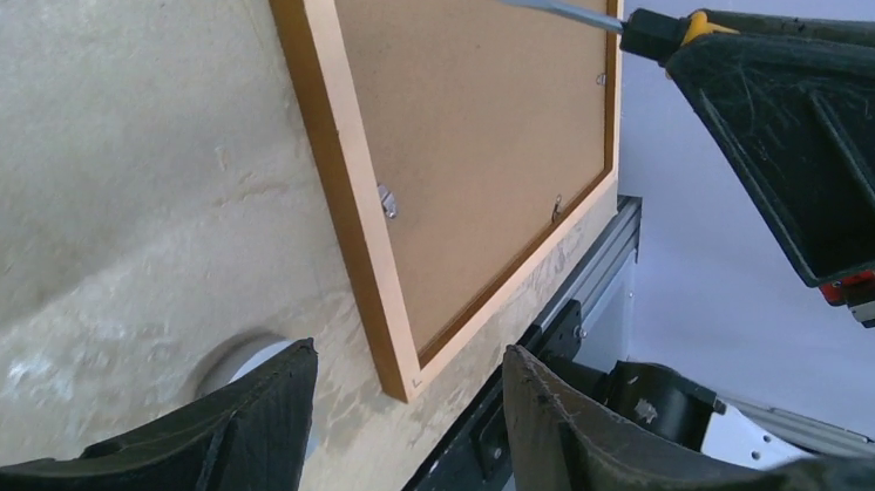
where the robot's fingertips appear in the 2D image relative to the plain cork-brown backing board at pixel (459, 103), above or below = below
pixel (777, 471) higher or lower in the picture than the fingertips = lower
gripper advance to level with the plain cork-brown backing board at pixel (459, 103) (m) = 0.179
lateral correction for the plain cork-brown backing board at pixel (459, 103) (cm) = 2.1 to the right
